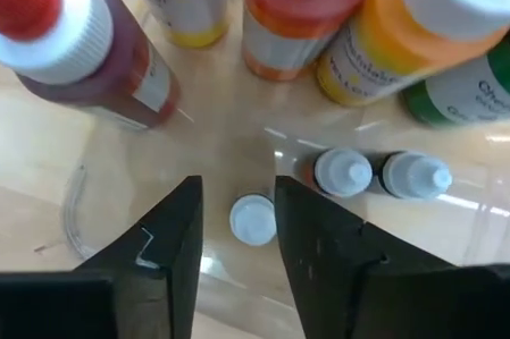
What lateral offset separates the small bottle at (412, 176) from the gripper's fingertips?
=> 2.3 in to the right
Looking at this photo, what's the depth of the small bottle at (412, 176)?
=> 5.0 in
